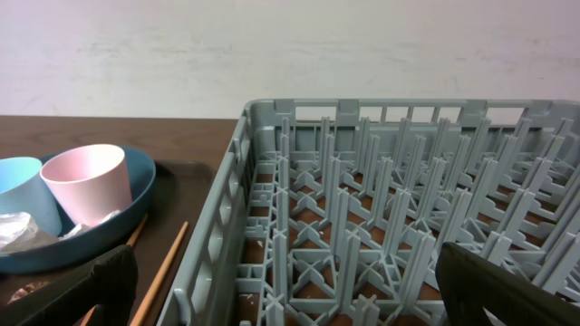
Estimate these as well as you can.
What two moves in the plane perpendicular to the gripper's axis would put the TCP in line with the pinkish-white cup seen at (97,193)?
18.8 centimetres left, 7.6 centimetres down

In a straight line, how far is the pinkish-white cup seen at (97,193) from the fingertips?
~26.8 centimetres

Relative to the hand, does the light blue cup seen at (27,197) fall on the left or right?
Left

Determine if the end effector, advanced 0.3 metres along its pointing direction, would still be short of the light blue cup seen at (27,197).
No

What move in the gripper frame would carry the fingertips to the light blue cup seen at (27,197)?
24.7 centimetres left, 7.5 centimetres down, 16.3 centimetres forward

